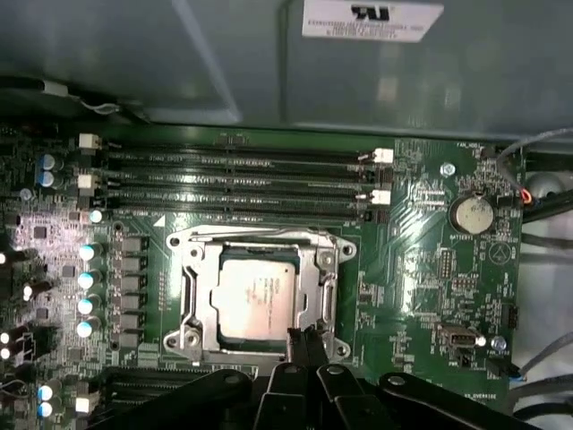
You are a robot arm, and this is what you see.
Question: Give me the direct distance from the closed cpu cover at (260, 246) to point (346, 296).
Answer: 5.5 cm

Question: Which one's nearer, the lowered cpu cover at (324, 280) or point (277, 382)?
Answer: point (277, 382)

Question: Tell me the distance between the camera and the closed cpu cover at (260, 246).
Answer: 18.8 cm

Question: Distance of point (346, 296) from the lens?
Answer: 19.5 cm

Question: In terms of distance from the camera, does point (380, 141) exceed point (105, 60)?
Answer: yes

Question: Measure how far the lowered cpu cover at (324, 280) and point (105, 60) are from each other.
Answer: 13.8 cm

